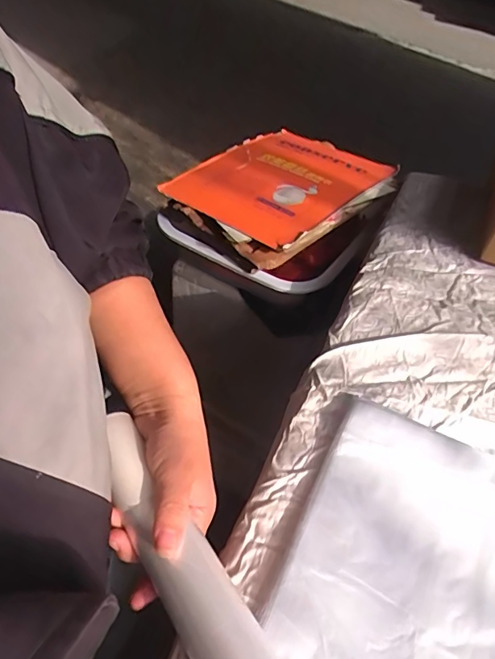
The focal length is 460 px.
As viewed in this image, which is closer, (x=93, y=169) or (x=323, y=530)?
(x=93, y=169)

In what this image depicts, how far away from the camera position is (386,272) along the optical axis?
538 mm

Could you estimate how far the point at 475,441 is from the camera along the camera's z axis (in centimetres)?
38.1

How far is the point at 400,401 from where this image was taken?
0.407m

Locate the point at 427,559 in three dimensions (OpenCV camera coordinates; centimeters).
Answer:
(12.3, 15.7, 31.6)

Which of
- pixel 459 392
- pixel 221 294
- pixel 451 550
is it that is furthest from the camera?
pixel 221 294

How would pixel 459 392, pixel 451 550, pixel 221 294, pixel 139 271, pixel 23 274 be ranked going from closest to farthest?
pixel 23 274, pixel 451 550, pixel 139 271, pixel 459 392, pixel 221 294

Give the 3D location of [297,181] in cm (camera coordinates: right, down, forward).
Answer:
(7.7, -22.6, 70.6)

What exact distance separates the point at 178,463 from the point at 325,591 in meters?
0.124

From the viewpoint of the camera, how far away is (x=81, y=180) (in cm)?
28.4

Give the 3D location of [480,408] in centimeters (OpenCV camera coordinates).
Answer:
(20.3, 6.9, 40.4)

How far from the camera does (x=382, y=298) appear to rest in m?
0.508

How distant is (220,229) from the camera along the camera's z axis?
629mm

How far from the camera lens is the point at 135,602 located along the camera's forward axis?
29.4 cm

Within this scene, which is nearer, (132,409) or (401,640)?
(401,640)

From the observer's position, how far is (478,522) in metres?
0.333

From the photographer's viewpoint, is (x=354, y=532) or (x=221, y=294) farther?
(x=221, y=294)

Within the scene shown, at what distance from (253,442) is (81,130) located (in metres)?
0.619

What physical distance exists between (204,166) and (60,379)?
59.1 cm

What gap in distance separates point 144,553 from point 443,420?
0.262 metres

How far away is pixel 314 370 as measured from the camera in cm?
44.2

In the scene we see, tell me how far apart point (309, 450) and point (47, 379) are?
22.5 centimetres

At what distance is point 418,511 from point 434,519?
12 mm
